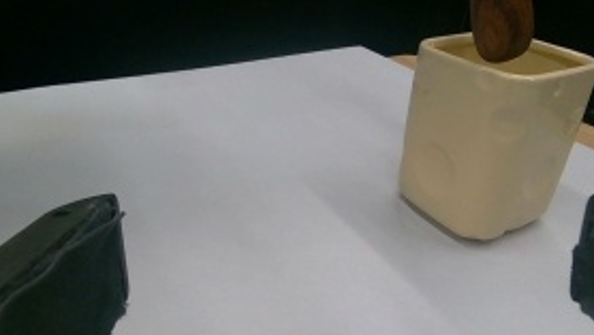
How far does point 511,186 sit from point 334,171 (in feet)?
0.448

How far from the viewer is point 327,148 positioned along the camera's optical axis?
0.393 m

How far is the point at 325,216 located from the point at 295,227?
2.3 centimetres

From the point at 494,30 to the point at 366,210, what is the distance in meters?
0.137

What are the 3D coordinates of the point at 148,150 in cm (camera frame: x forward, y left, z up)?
(38.0, 12.0, 1.4)

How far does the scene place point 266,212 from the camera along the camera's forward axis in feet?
1.022

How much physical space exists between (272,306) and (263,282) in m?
0.018

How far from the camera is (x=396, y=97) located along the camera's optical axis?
0.501 metres

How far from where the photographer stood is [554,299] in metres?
0.248

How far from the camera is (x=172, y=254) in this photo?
0.273 m

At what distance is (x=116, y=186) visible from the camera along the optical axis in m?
0.333

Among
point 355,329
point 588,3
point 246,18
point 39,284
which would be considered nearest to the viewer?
point 39,284

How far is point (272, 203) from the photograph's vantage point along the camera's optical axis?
12.60 inches

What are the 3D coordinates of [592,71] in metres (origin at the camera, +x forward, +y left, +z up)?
(0.248, -0.161, 0.052)

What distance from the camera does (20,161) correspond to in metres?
0.357

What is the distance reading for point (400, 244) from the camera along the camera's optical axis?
28.6cm

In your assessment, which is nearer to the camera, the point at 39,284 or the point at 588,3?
the point at 39,284

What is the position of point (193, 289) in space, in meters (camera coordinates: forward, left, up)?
(0.248, 0.055, -0.065)

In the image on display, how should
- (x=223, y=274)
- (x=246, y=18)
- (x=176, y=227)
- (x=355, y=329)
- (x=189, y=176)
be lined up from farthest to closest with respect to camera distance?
1. (x=246, y=18)
2. (x=189, y=176)
3. (x=176, y=227)
4. (x=223, y=274)
5. (x=355, y=329)

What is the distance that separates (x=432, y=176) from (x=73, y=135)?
295 millimetres

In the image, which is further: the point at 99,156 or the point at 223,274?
the point at 99,156

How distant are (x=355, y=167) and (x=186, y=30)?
1.965ft

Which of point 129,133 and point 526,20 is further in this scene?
point 129,133
